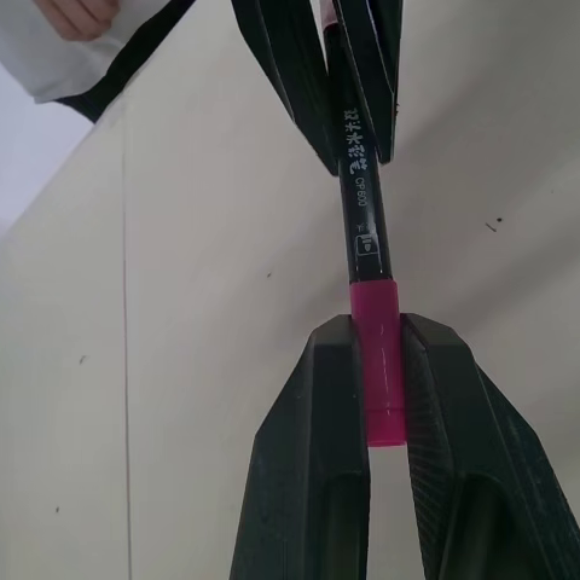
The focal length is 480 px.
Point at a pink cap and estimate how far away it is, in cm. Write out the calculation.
Pixel: (373, 299)
Endpoints: (372, 282), (387, 444)
Size in the image = √((387 - 372)² + (444 - 282)²) = 163 px
Physical size ≈ 3.2 cm
Depth = focal length × physical size / size in the image = 480 × 3.2 / 163 = 9.4 cm
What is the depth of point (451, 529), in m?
0.063
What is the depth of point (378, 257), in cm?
10.3
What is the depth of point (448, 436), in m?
0.064
